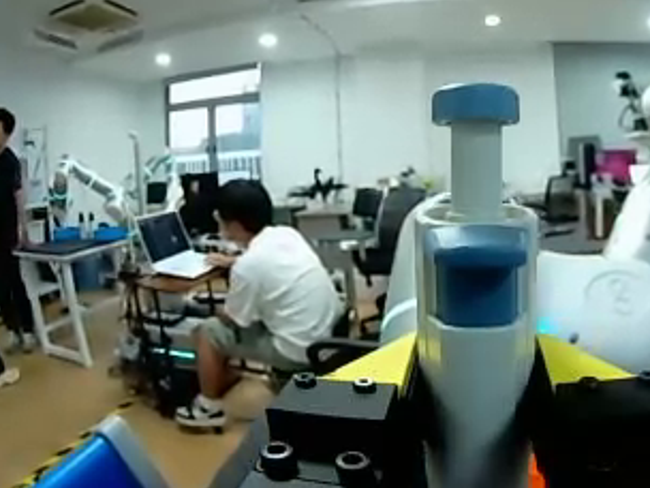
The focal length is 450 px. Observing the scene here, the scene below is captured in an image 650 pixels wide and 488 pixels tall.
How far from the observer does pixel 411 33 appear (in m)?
4.449

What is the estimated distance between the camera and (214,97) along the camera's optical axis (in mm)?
5686

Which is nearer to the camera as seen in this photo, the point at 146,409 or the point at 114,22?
the point at 146,409

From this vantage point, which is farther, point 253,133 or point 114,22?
point 253,133

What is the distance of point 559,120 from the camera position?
458.6cm

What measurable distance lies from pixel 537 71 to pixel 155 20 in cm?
427.6

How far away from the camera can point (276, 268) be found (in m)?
1.796

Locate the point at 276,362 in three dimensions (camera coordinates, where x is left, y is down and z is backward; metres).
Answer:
(0.221, 0.492, -1.861)

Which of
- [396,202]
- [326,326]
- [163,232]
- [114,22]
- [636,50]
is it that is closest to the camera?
[326,326]

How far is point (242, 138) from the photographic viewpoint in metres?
5.660

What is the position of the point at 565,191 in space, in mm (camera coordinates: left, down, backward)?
(-2566, -526, -4368)

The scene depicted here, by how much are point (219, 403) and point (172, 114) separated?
4.874 metres

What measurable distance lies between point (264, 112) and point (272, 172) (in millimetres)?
746

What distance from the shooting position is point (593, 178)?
4385 mm

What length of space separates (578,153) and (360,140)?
2563mm

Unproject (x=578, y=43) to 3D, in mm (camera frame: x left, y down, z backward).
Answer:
(-2938, -2382, -4408)

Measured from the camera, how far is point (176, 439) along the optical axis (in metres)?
1.974

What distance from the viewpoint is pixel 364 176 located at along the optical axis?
207.25 inches

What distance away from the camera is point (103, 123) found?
5.175 metres

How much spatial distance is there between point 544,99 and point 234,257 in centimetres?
413.6

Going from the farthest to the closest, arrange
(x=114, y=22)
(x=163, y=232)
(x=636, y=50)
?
(x=636, y=50) > (x=114, y=22) > (x=163, y=232)

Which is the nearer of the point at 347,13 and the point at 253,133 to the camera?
the point at 347,13

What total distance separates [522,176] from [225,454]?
4.366 meters
